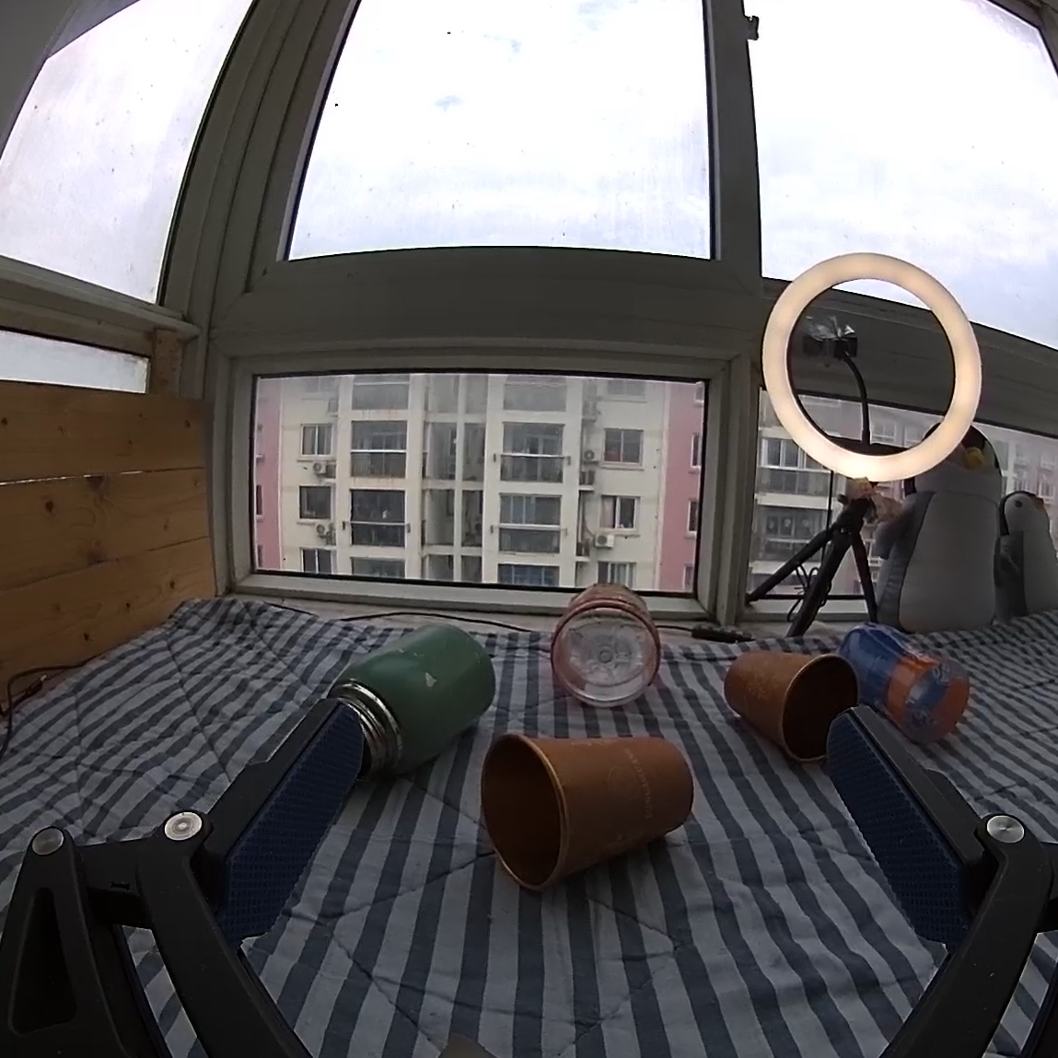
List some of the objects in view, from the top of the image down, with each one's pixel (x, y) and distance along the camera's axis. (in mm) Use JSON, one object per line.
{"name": "black tripod", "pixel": [842, 536], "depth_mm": 630}
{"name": "penguin plush toy", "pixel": [937, 553], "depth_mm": 643}
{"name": "clear pink bottle", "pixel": [605, 651], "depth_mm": 435}
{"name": "blue and orange bottle", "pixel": [925, 696], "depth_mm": 352}
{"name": "green bottle", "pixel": [412, 697], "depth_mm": 308}
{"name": "brown cup", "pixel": [794, 700], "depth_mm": 372}
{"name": "brown cup", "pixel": [552, 809], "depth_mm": 262}

